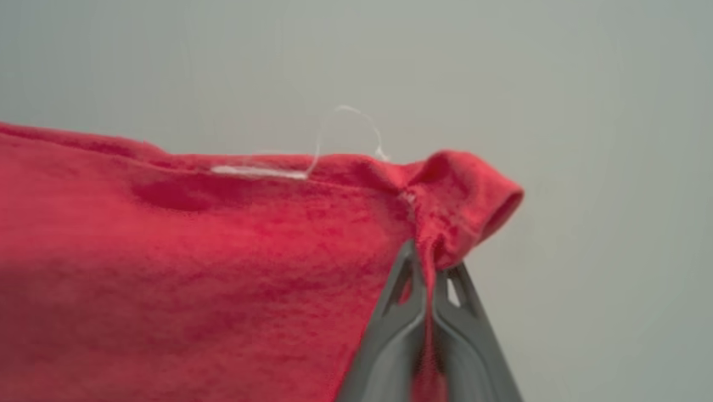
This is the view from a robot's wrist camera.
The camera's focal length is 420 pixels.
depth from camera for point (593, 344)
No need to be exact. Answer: 14 in
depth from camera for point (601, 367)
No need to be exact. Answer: 14 in
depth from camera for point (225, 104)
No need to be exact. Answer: 18 in
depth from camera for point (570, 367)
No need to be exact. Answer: 14 in
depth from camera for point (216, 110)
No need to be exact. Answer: 18 in
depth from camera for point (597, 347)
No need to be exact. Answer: 14 in
